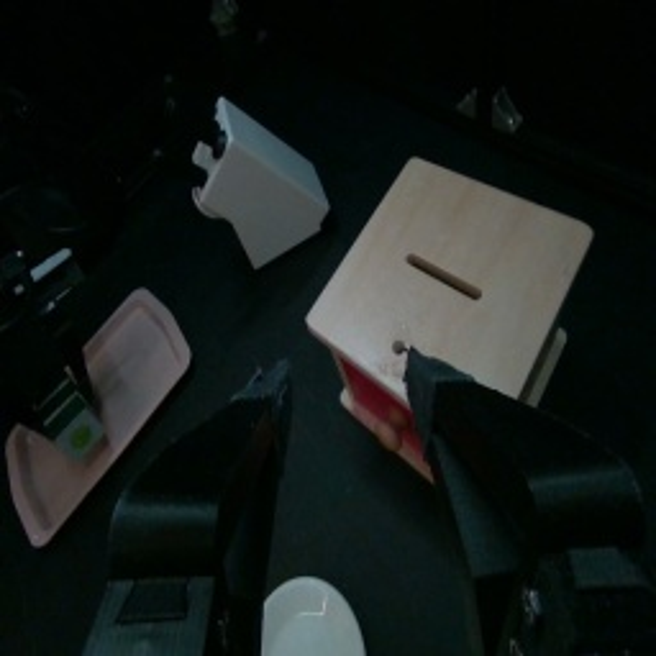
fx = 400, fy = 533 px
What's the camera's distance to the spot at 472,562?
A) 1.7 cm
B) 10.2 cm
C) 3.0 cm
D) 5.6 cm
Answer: B
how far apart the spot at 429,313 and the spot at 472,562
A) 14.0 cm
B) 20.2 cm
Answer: B
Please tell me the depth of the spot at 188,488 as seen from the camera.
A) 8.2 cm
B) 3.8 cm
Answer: A
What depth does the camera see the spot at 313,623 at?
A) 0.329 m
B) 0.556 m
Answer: A
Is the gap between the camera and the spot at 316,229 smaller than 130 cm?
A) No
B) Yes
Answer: B
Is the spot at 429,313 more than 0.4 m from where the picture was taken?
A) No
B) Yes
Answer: A
